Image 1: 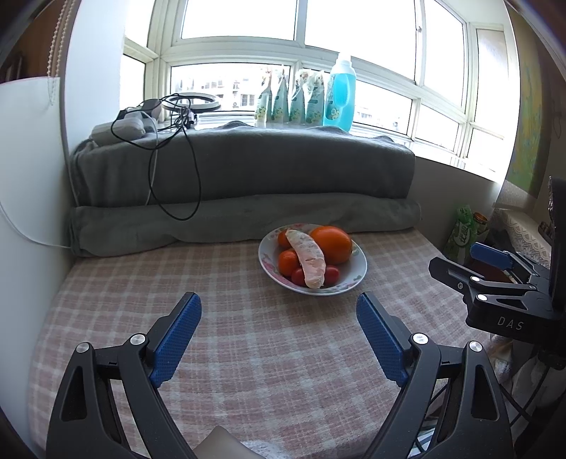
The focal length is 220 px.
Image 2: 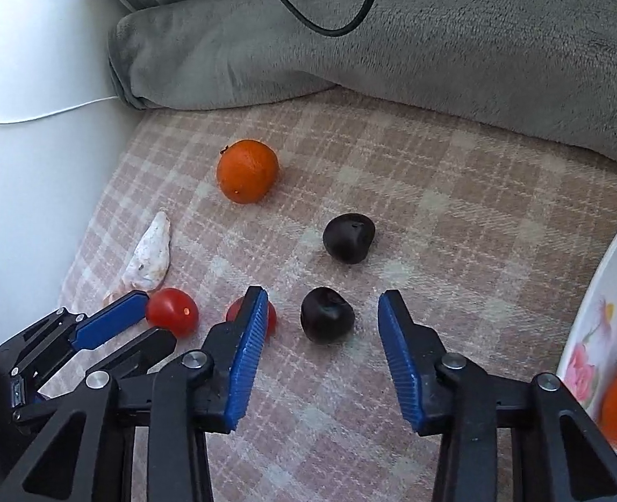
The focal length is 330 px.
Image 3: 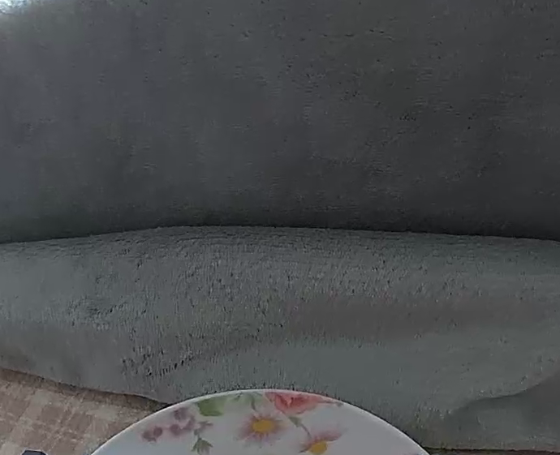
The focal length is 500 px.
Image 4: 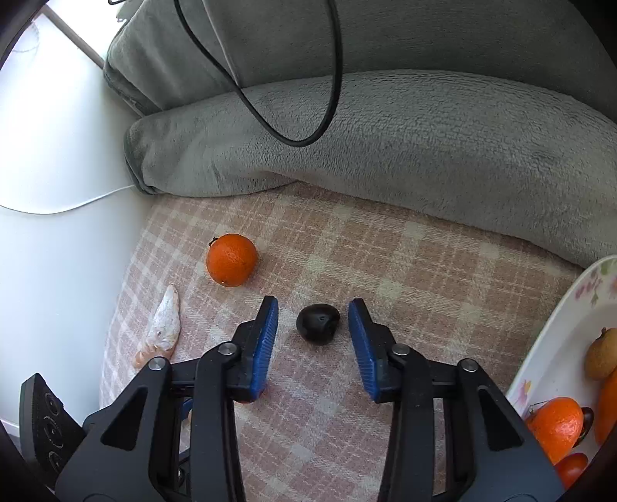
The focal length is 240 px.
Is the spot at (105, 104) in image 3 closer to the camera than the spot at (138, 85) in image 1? yes
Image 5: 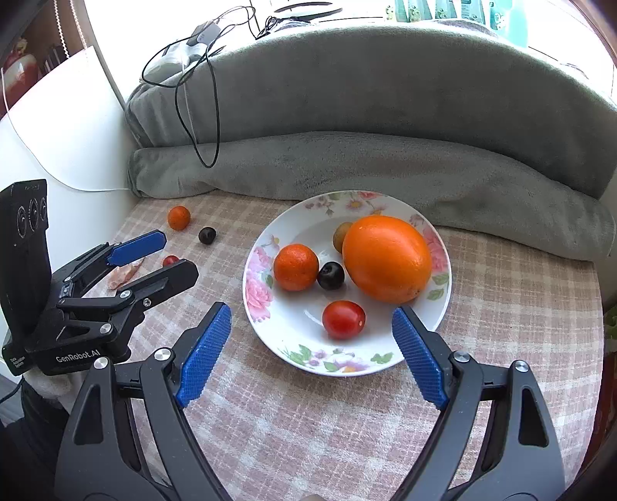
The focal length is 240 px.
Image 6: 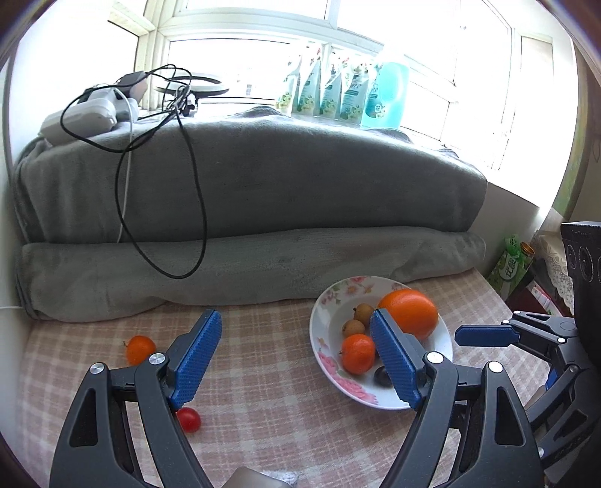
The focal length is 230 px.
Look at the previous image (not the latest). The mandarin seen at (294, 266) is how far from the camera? 19.5 centimetres
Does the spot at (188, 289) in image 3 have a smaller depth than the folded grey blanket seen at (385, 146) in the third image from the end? no
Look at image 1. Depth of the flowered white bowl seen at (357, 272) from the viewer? 32.5 centimetres
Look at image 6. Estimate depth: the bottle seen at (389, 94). 49.4 centimetres
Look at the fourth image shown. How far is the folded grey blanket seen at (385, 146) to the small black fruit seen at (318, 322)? 9.3 centimetres
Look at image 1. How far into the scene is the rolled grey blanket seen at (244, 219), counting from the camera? 39.9 centimetres
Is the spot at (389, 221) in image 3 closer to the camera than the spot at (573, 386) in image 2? no
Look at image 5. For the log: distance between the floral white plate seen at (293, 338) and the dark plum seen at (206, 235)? 18.1 centimetres
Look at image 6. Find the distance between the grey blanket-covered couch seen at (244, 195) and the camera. 24.7 centimetres
